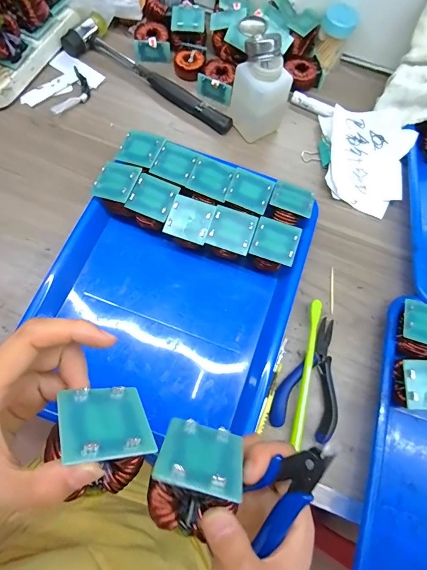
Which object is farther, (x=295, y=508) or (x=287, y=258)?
(x=287, y=258)

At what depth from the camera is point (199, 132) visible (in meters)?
0.465

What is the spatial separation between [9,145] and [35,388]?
1.219ft

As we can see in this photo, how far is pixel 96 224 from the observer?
1.265 feet

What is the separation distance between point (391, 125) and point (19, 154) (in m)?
0.490

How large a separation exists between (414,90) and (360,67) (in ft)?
0.363

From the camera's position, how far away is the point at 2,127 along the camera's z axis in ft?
1.438

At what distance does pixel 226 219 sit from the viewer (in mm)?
360

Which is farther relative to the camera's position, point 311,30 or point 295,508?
point 311,30

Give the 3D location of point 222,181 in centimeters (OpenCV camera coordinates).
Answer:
(1.0, -11.7, 37.7)

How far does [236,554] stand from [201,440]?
0.054 m

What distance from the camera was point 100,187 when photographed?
1.218ft

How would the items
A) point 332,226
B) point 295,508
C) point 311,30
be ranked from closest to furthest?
1. point 295,508
2. point 332,226
3. point 311,30

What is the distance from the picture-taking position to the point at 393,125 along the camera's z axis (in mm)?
451

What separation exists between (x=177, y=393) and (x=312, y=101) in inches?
17.08

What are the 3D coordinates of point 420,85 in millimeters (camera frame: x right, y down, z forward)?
(268, -259, 435)

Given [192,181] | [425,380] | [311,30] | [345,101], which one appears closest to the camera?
[425,380]

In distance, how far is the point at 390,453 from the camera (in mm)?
337

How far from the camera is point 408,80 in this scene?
0.443 m

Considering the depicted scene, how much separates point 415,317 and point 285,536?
0.250 meters

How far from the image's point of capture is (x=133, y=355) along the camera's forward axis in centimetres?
34.9

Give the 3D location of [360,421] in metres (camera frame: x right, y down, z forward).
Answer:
(0.152, 0.141, 0.346)

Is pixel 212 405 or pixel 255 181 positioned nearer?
pixel 212 405
